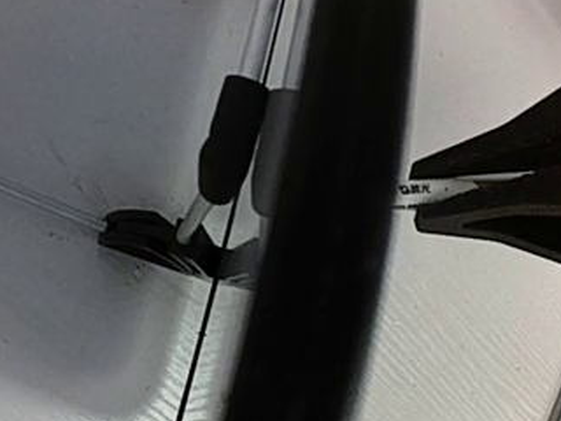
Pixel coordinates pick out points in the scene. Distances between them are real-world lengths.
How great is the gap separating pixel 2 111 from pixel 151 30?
0.080m

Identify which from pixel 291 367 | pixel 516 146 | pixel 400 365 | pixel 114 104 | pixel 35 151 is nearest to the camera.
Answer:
pixel 291 367

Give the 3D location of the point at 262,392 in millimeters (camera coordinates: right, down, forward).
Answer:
(-1, 14, 46)

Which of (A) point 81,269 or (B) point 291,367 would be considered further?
(A) point 81,269

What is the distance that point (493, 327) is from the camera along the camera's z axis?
13.83 inches

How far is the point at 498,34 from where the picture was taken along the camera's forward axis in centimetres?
41.3

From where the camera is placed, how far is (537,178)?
17.7 cm

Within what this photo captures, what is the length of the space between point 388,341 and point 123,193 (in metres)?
0.155

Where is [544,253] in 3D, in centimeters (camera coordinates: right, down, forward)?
(9.6, 1.6, 20.3)

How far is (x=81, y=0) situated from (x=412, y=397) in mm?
259

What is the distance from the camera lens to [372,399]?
29.1 centimetres

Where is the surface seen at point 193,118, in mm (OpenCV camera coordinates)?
(-39, -41, 263)

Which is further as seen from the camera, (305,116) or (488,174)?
(488,174)

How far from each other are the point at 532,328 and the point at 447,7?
22.1 centimetres

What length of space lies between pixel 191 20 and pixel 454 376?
0.240 metres

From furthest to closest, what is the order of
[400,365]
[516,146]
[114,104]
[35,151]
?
1. [400,365]
2. [114,104]
3. [35,151]
4. [516,146]

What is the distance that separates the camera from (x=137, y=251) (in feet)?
0.764

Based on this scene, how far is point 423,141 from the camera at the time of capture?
34.4 cm

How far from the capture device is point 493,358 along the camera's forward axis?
1.140ft

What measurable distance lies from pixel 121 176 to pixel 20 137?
4.5 centimetres

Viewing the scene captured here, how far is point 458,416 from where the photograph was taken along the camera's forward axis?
0.324m

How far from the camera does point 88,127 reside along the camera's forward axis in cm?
23.6

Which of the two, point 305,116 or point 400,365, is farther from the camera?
point 400,365
